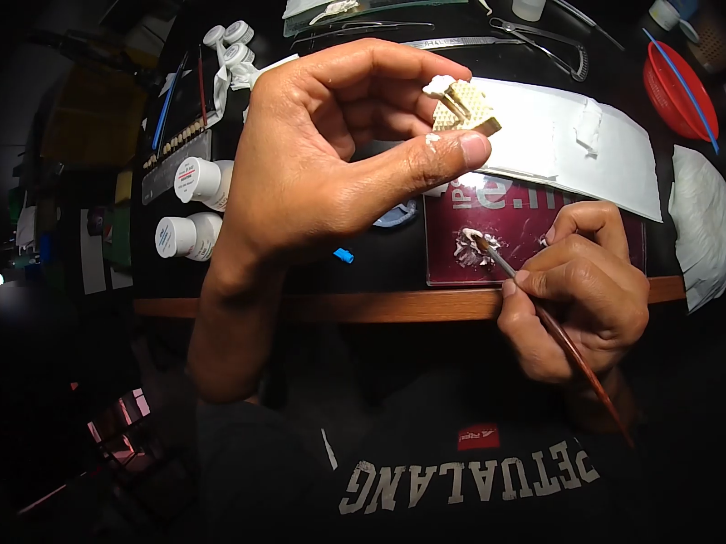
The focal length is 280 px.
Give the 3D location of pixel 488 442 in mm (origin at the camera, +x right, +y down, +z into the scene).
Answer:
(136, 185, 239)

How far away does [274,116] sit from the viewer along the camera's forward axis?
0.301 ft

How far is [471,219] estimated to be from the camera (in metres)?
0.185

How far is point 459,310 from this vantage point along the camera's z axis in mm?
197

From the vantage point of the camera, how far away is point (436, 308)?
0.202 metres

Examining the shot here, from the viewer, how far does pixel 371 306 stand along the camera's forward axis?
216 mm

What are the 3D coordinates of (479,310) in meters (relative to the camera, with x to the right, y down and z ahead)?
(0.086, 0.028, 0.194)

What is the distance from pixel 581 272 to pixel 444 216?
110 millimetres

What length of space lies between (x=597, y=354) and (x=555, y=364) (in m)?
0.027

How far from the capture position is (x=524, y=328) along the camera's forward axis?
0.428 feet

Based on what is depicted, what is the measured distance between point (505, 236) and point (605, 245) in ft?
0.244

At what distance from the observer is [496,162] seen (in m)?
0.167

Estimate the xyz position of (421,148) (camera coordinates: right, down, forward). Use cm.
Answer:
(2.0, -4.4, 9.1)

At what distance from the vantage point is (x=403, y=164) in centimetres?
9.0

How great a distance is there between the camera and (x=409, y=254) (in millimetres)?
206
